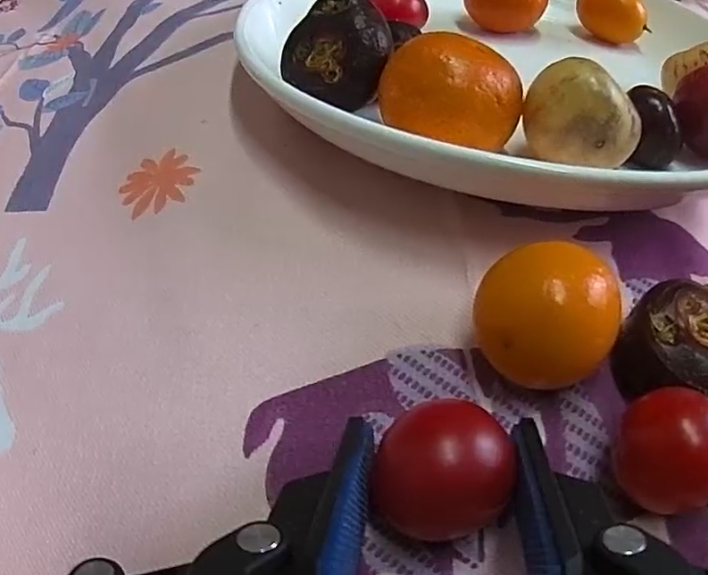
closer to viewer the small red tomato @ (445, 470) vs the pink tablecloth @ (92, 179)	The small red tomato.
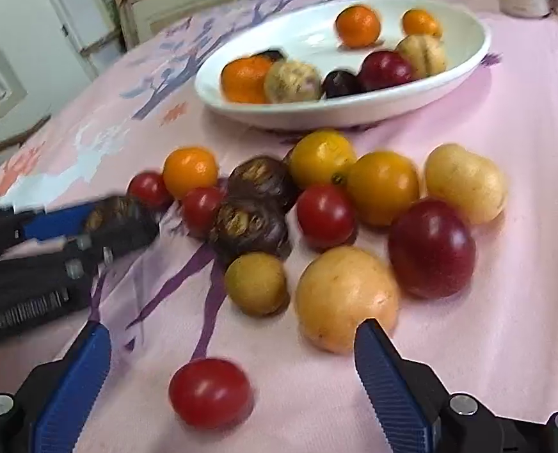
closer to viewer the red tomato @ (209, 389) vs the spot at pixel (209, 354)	The red tomato @ (209, 389).
